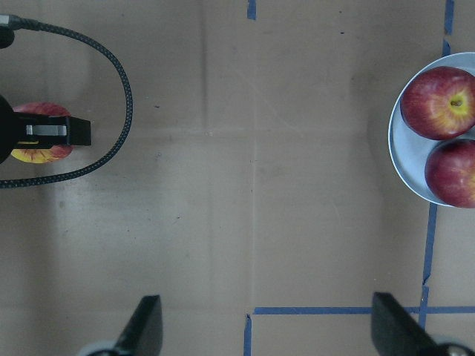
- Does the TCP fall short of the darker red apple at (450, 162) after 3.7 in along its heading?
- Yes.
- Which way, and how far, should the hand shift sideways to be centered on the darker red apple at (450, 162)?
- Right: 8.7 in.
